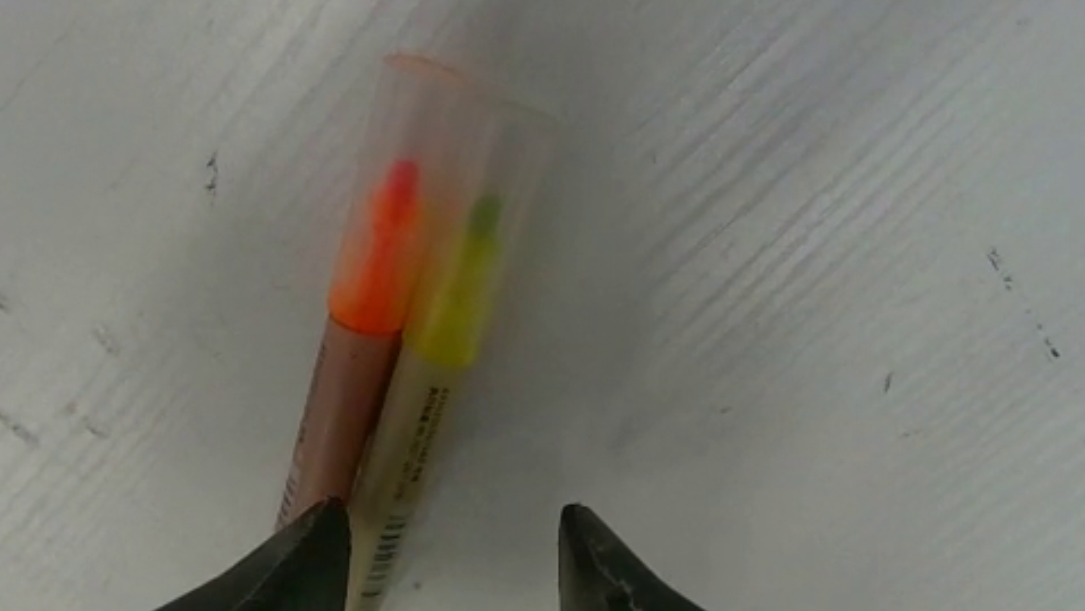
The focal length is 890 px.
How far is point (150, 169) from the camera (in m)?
0.135
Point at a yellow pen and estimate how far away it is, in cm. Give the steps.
Location: (505, 164)
Opposite edges: (390, 385), (450, 406)
Apparent size = sqrt((450 - 390)^2 + (406 - 385)^2) = 64 px
Physical size: about 1.0 cm
Depth = focal length * physical size / apparent size = 890 * 1.0 / 64 = 13.9 cm
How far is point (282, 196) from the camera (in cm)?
13.6
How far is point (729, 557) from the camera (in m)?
0.166
